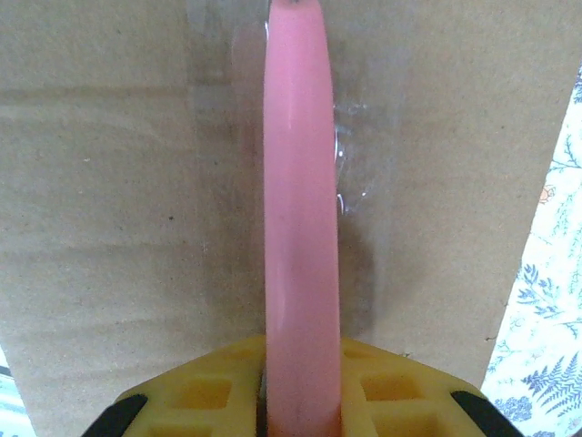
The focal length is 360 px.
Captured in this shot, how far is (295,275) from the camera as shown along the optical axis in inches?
2.05

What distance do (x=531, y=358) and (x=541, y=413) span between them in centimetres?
10.2

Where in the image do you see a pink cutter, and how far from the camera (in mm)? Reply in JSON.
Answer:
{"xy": [301, 228], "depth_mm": 52}

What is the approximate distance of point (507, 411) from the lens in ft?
1.326

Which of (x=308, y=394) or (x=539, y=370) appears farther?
(x=539, y=370)

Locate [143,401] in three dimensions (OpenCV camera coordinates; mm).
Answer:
(-27, 32, 62)

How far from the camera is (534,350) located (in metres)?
0.371

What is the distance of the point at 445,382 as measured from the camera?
0.218 feet

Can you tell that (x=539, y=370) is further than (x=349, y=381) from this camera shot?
Yes

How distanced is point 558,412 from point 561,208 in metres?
0.283

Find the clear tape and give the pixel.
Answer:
[350, 173]

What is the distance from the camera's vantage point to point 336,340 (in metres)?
0.056

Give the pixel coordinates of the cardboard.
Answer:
(110,228)

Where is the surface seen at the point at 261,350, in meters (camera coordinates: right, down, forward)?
(-0.007, 0.030, 0.079)

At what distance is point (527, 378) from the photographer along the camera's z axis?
15.23 inches

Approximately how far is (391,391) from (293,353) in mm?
31

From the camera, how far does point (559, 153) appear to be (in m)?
0.283

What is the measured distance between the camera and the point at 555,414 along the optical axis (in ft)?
1.389

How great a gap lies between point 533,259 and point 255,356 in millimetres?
333
